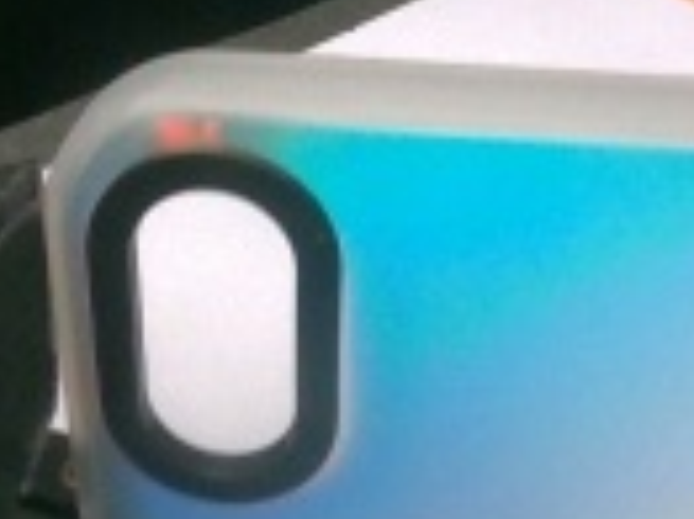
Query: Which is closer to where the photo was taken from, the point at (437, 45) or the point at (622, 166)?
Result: Depth-wise, of the point at (437, 45) and the point at (622, 166), the nearer is the point at (622, 166).
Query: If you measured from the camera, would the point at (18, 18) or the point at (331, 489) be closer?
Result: In this photo, of the point at (18, 18) and the point at (331, 489), the one closer to the camera is the point at (331, 489).
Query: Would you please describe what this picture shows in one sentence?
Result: It shows a close-up of the corner of what looks like a phone case, with a frosted edge, a blue and turquoise back, and a dark-rimmed oval cutout through which a white surface can be seen.
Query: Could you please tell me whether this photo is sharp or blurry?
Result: The photo is rather blurry, with soft edges and little fine detail.
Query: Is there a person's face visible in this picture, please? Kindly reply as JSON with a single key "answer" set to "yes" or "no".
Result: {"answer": "no"}
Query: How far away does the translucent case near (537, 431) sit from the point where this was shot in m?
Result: The depth at the translucent case near (537, 431) is 0.080 meters.
